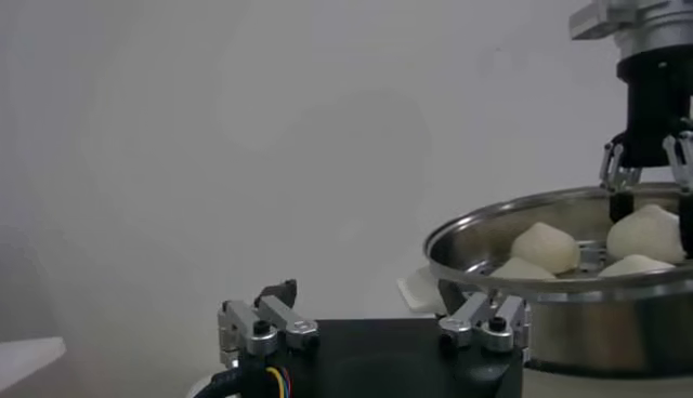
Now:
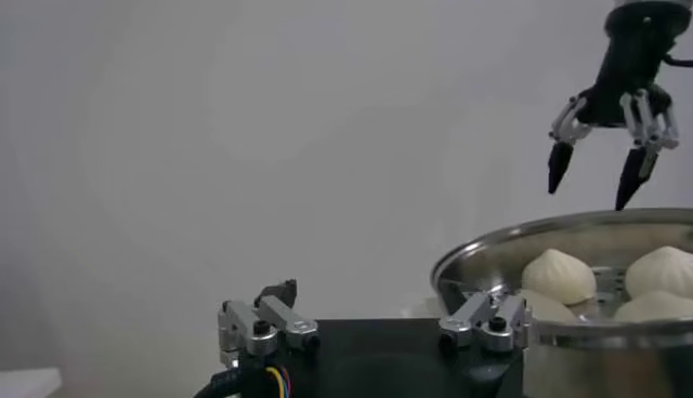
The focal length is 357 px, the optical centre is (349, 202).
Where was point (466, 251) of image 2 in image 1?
[458, 225]
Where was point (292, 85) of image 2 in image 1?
[288, 64]
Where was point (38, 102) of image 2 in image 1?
[30, 78]
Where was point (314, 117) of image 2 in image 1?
[309, 96]
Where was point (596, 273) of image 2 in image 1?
[580, 246]
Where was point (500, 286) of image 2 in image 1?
[490, 259]
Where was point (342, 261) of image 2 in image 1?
[337, 238]
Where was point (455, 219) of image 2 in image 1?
[447, 197]
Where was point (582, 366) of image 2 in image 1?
[563, 319]
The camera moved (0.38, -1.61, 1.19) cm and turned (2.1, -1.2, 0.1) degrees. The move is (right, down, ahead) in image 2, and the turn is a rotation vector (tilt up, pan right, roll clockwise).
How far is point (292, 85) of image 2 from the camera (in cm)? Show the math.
In image 1: (288, 64)
Lens distortion: small
Corrected for the turn = (288, 64) rotated by (-2.1, 1.2, -0.1) degrees = (296, 79)
Shift in y = 79 − 85 = -6 px, too small to triangulate
Depth by eye ≈ 62.9 cm
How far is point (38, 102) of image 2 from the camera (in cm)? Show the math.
In image 1: (30, 78)
Lens distortion: small
Corrected for the turn = (30, 78) rotated by (-2.1, 1.2, -0.1) degrees = (47, 95)
Shift in x = 47 − 38 = 9 px, too small to triangulate
Depth by eye ≈ 61.3 cm
